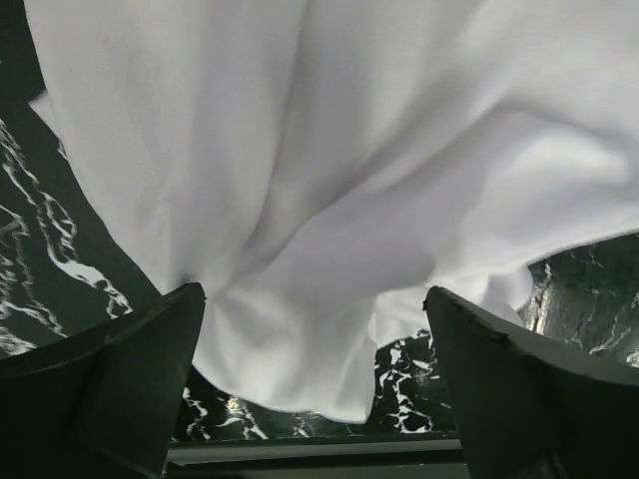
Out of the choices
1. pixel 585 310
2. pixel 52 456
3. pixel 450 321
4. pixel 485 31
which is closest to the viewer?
pixel 52 456

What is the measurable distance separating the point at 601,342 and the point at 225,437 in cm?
28.2

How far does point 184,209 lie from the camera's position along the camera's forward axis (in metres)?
0.17

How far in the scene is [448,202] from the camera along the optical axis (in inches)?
6.74

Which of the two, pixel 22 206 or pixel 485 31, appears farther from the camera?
pixel 22 206

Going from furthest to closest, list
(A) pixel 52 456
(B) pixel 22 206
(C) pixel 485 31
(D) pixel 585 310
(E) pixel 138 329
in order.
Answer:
(D) pixel 585 310 → (B) pixel 22 206 → (C) pixel 485 31 → (E) pixel 138 329 → (A) pixel 52 456

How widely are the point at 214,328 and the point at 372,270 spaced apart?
0.262 ft

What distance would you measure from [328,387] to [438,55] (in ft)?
0.53

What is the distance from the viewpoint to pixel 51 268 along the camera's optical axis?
0.23m

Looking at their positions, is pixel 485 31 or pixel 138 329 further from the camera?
pixel 485 31

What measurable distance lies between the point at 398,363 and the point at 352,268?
0.11 metres

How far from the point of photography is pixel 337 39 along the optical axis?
150 mm

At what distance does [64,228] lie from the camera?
0.704 feet

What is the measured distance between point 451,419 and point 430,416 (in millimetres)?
17

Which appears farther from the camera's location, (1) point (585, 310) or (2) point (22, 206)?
(1) point (585, 310)

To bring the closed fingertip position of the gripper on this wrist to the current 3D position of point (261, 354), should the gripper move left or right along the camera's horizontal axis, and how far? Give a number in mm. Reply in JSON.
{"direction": "left", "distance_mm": 27}

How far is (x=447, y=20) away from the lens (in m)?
0.15

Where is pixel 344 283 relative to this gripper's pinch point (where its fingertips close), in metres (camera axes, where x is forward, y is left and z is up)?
(0.033, -0.013, 0.000)

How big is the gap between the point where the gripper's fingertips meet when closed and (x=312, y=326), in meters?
0.04

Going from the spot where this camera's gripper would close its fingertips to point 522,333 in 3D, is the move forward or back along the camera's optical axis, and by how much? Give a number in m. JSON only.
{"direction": "back", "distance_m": 0.051}

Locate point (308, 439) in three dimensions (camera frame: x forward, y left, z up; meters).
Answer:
(0.311, 0.010, -0.158)

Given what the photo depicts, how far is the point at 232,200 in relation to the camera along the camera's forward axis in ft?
0.57

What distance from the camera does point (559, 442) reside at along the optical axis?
69mm

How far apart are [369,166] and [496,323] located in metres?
0.09

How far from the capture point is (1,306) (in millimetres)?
248

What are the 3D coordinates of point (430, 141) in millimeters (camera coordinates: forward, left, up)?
(167, -47, 44)

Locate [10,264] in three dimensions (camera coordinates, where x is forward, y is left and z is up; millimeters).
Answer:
(230, 185, -13)
